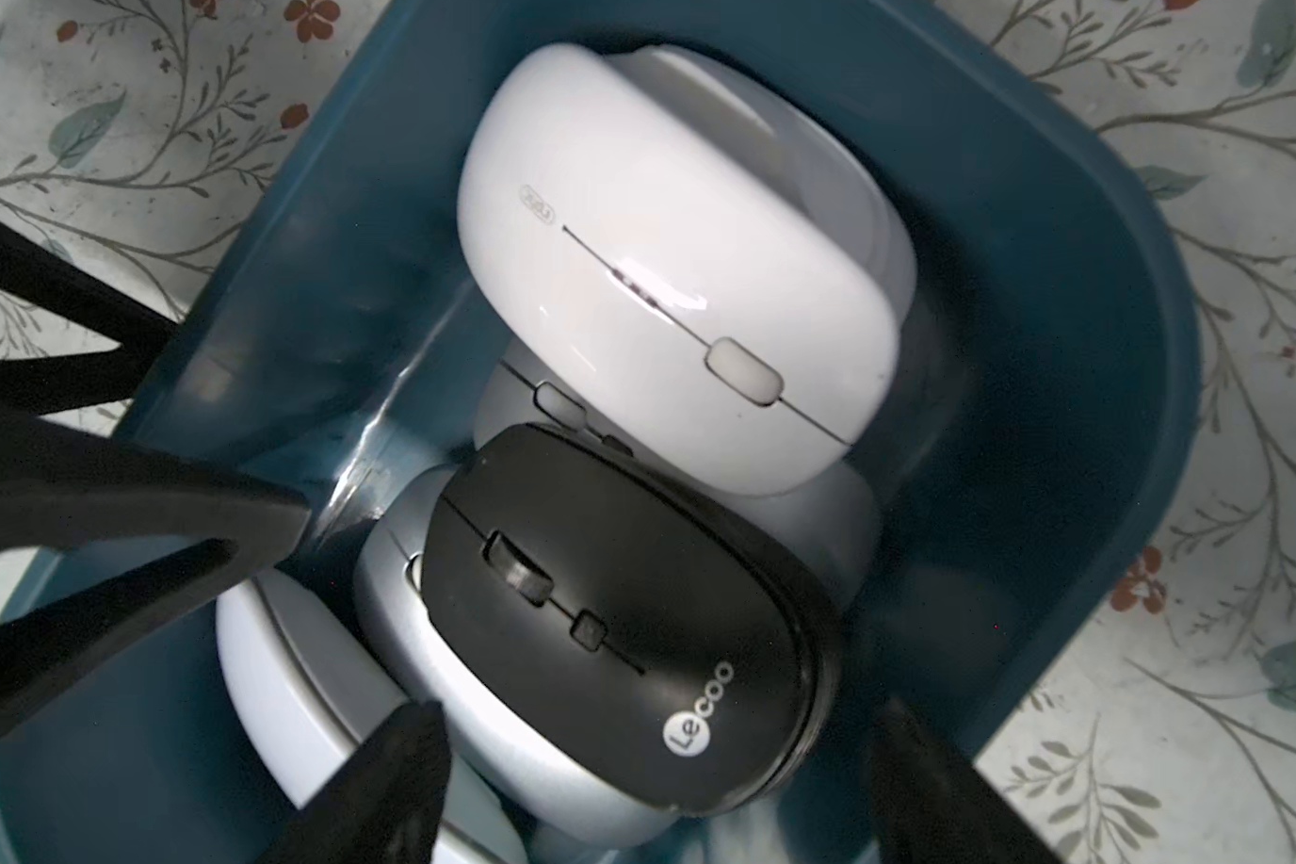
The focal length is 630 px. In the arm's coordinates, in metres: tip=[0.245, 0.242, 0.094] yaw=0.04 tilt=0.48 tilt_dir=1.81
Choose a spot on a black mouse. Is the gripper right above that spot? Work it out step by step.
Black mouse: pixel (637, 620)
Where the gripper would land: (690, 642)
Gap right in the picture ≈ -0.011 m
Gap up in the picture ≈ 0.003 m
Picture right, in the arm's axes = (cos(yaw), sin(yaw)) = (cos(0.04), sin(0.04)) = (0.999, 0.040)
Picture up, in the arm's axes = (-sin(yaw), cos(yaw)) = (-0.040, 0.999)
Move = gap right × picture right + gap up × picture up = -0.011 × (0.999, 0.040) + 0.003 × (-0.040, 0.999) = (-0.011, 0.003) m
Goal = tip + move = (0.245, 0.242) + (-0.011, 0.003) = (0.234, 0.245) m
Length of the move = √((-0.011)² + 0.003²) = 0.011 m
Lined up (within 0.02 m)? 0.011 < 0.02, so yes
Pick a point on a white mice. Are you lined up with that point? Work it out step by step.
White mice: pixel (656, 263)
Where the gripper would land: (690, 642)
Gap right in the picture ≈ -0.006 m
Gap up in the picture ≈ 0.072 m
Picture right, in the arm's axes = (cos(yaw), sin(yaw)) = (cos(0.04), sin(0.04)) = (0.999, 0.040)
Picture up, in the arm's axes = (-sin(yaw), cos(yaw)) = (-0.040, 0.999)
Move = gap right × picture right + gap up × picture up = -0.006 × (0.999, 0.040) + 0.072 × (-0.040, 0.999) = (-0.009, 0.072) m
Goal = tip + move = (0.245, 0.242) + (-0.009, 0.072) = (0.236, 0.314) m
Length of the move = √((-0.009)² + 0.072²) = 0.073 m
Lined up (within 0.02 m)? 0.073 ≥ 0.02, so no
